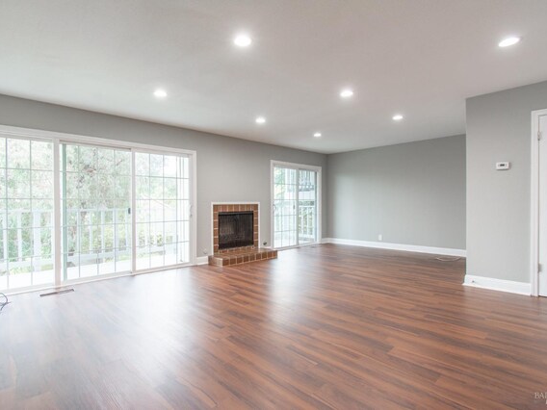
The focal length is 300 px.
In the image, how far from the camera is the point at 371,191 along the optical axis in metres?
7.88

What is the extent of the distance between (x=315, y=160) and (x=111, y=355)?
7070mm

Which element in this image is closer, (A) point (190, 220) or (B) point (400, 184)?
(A) point (190, 220)

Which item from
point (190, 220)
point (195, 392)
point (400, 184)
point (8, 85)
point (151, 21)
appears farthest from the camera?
point (400, 184)

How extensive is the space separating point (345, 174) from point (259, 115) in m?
4.24

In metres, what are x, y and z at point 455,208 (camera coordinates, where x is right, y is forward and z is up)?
(3.83, 6.52, -0.07)

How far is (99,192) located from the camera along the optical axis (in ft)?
14.8

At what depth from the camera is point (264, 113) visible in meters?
4.68

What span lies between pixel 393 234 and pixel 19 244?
23.8 feet

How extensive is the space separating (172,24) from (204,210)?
3892mm

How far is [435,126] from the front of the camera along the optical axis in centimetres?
576

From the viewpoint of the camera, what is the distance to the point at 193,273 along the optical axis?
16.1 ft

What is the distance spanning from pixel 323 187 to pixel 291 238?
186 centimetres

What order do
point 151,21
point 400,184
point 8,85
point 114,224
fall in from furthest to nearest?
point 400,184 > point 114,224 > point 8,85 > point 151,21

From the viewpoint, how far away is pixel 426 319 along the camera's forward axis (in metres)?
2.99

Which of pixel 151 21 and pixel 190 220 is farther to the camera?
pixel 190 220

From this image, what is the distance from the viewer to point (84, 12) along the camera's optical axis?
2.10 m

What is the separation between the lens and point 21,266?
384 centimetres

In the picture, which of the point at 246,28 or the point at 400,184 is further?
the point at 400,184

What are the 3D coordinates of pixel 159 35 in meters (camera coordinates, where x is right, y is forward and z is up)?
(-0.94, 2.41, 1.39)

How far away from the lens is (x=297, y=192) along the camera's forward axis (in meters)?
7.95

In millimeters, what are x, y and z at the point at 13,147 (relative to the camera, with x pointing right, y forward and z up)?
(-3416, 3776, 750)

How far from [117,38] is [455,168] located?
657 cm
